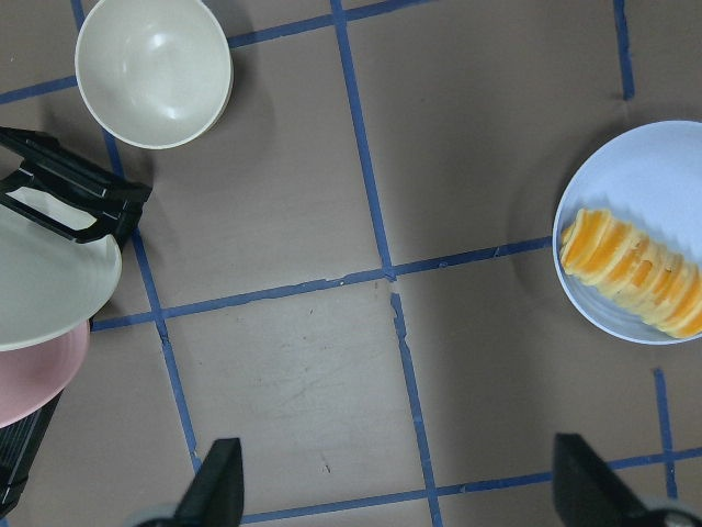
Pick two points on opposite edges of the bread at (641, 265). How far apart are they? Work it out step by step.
Physical span ~ 6.3 cm
Edges: (618, 304), (656, 242)
Apparent span = sqrt((656 - 618)**2 + (304 - 242)**2) = 73 px
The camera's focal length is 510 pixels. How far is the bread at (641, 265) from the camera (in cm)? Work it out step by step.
Distance from the camera = focal length * physical span / apparent span = 510 * 6.3 / 73 = 44.0 cm
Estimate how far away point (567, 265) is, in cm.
45.3
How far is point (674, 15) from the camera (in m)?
0.446
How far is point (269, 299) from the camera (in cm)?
51.1
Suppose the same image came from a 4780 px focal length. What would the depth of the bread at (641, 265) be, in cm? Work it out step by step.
Distance from the camera = focal length * physical span / apparent span = 4780 * 6.3 / 73 = 412.5 cm
